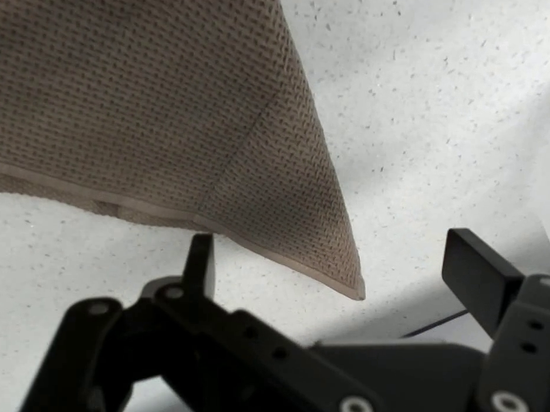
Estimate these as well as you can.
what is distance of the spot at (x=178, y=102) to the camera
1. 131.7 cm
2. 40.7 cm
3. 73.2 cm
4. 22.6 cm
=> 4
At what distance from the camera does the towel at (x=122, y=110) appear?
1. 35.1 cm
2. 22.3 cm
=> 2
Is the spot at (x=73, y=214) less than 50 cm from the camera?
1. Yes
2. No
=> 1
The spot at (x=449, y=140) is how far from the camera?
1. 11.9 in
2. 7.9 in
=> 1
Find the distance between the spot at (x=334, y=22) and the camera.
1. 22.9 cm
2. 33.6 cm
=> 1
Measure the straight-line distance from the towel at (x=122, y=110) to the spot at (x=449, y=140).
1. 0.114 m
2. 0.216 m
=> 2
